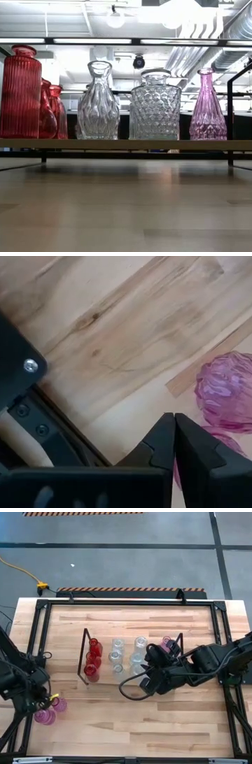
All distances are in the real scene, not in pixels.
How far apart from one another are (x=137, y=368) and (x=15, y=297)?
0.109 metres

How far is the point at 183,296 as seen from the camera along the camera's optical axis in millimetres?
184

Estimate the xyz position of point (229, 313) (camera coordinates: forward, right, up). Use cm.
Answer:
(18.5, 8.9, 6.0)

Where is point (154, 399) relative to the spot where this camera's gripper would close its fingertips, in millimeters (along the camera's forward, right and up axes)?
(93, 1, 4)

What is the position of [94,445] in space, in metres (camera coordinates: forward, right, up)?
(0.208, -0.027, -0.057)

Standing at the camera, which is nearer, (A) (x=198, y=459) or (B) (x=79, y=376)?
(A) (x=198, y=459)

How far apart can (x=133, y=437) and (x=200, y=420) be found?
6.3 cm

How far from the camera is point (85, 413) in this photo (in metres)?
0.203

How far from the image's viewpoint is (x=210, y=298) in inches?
7.23

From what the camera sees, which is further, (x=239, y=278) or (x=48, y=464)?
(x=48, y=464)

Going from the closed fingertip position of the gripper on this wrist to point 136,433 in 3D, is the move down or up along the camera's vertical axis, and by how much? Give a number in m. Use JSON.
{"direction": "down", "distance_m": 0.027}

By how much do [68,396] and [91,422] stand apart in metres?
0.030

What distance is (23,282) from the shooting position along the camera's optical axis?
18.4cm

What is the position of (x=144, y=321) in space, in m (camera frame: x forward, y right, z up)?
(0.188, 0.016, 0.050)

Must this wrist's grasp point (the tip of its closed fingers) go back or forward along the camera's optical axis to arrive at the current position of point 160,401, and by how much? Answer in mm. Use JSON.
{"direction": "forward", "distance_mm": 93}

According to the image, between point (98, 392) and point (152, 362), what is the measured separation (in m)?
0.053

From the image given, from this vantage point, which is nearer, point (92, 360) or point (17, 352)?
point (17, 352)

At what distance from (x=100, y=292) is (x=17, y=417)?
0.373 feet

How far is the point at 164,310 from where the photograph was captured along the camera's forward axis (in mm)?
186

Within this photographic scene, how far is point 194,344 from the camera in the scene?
7.51 inches

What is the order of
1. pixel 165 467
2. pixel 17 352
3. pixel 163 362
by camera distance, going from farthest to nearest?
pixel 163 362 > pixel 17 352 > pixel 165 467

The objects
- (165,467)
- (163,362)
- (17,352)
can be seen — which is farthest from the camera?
(163,362)

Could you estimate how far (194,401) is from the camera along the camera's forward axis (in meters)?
0.200

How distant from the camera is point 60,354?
0.194m

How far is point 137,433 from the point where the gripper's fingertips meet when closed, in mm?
103

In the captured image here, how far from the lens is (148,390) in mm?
199

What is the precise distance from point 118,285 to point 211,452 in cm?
15.8
